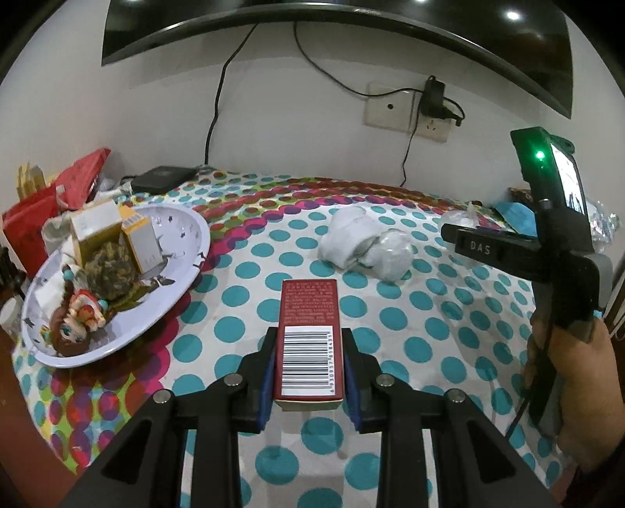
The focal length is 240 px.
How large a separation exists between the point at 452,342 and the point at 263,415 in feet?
0.557

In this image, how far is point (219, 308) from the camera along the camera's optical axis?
187 mm

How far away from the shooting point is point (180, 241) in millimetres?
253

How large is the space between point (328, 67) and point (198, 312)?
1.404 feet

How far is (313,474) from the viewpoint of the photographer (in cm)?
9.7

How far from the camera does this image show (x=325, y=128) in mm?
387

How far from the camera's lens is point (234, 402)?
0.229 feet

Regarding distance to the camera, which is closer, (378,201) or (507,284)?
(507,284)

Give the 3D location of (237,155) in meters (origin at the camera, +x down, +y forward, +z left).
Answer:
(-0.229, 0.426, 0.142)

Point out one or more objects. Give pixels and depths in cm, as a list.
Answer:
- plate (188, 250): 23.8 cm
- dotted cloth (430, 313): 19.5 cm
- red box (309, 344): 10.0 cm

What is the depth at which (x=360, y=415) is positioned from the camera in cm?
6.6

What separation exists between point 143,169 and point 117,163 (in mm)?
93

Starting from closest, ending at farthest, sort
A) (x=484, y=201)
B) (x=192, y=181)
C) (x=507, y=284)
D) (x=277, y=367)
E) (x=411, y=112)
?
1. (x=277, y=367)
2. (x=507, y=284)
3. (x=411, y=112)
4. (x=192, y=181)
5. (x=484, y=201)

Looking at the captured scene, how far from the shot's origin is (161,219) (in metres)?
0.277

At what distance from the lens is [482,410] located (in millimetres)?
119

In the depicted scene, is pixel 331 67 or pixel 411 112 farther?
pixel 411 112

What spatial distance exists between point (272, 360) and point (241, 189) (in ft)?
1.142

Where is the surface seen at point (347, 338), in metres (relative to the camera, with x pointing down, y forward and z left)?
(0.032, 0.107, -0.018)
